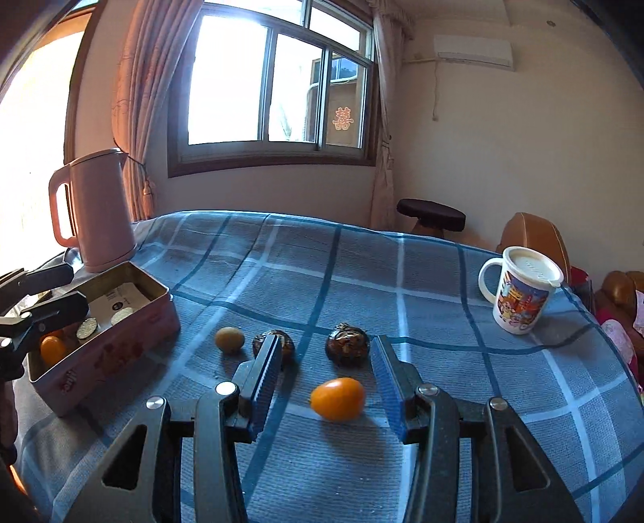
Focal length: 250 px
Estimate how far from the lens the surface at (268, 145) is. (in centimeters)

That's 136.9 cm.

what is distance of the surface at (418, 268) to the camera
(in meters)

0.357 m, roughly.

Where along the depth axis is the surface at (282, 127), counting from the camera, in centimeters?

Roughly 144.2 cm.

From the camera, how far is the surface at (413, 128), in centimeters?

Depth: 203.9 cm.

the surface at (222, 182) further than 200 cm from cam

no

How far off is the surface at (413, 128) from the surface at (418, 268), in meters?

I get 2.362 m.

